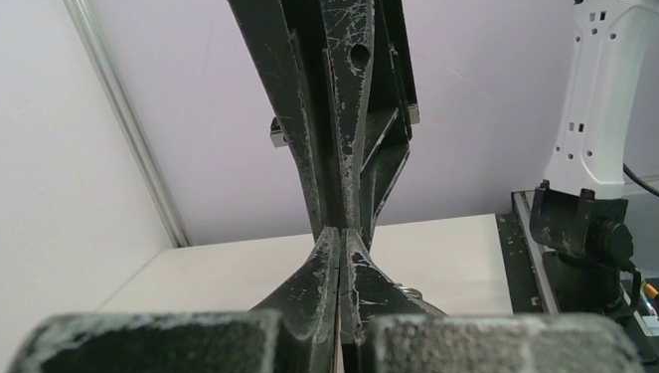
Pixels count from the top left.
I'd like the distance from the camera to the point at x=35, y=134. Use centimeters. 72.1 cm
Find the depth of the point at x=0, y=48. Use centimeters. 68.6 cm
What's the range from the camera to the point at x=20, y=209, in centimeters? 68.3 cm
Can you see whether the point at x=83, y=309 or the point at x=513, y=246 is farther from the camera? the point at x=83, y=309
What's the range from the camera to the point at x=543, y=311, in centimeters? 49.9 cm
